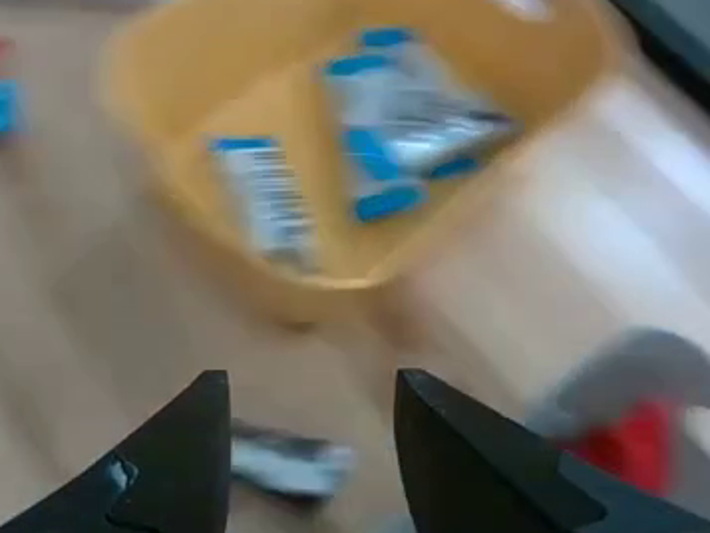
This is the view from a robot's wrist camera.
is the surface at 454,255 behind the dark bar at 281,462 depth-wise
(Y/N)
Y
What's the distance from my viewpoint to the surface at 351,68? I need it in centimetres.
That's 34.3 centimetres.
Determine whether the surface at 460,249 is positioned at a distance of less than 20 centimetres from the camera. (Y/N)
N
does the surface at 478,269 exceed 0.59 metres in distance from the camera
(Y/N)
N
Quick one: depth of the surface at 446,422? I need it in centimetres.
Maybe 9.1 centimetres.
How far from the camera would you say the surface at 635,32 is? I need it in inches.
About 16.4 inches from the camera.
